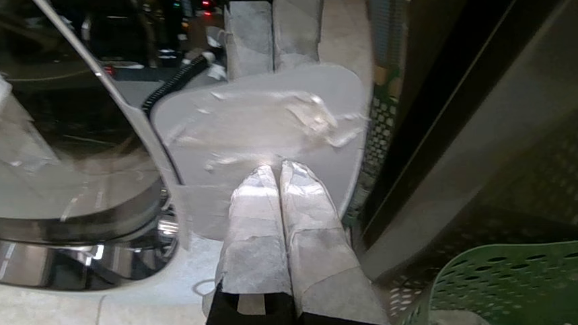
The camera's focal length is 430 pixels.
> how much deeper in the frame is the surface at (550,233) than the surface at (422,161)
7.1 cm
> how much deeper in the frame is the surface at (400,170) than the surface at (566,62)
18.0 cm
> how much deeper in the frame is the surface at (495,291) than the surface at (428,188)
15.6 cm
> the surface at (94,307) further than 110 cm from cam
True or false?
false
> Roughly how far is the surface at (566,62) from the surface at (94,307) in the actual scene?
71.3 cm
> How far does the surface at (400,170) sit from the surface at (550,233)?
17.7 cm
